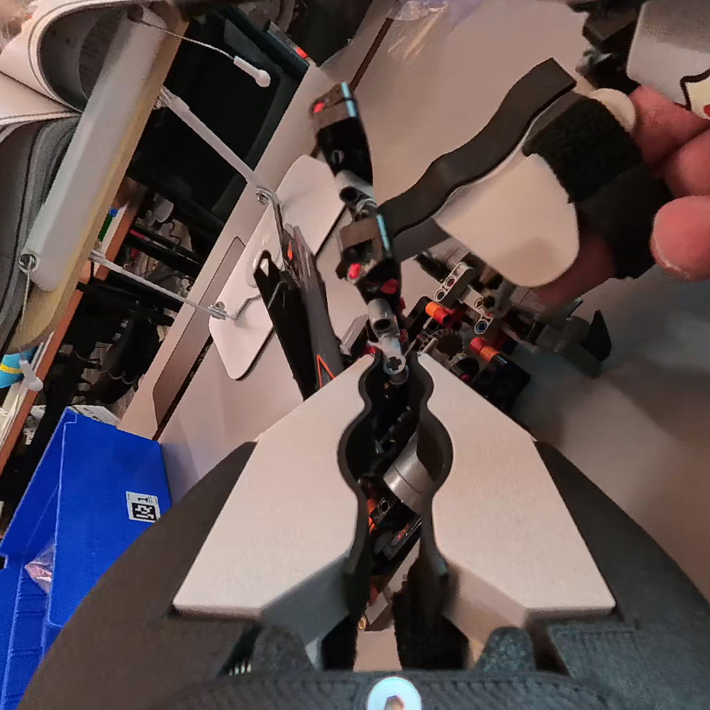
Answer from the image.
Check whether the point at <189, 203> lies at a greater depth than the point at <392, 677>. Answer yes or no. yes
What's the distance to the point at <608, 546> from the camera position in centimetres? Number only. 6.5
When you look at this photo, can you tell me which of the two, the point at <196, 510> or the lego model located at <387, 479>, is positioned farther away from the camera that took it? lego model located at <387, 479>
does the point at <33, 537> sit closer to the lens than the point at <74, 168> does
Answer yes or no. no
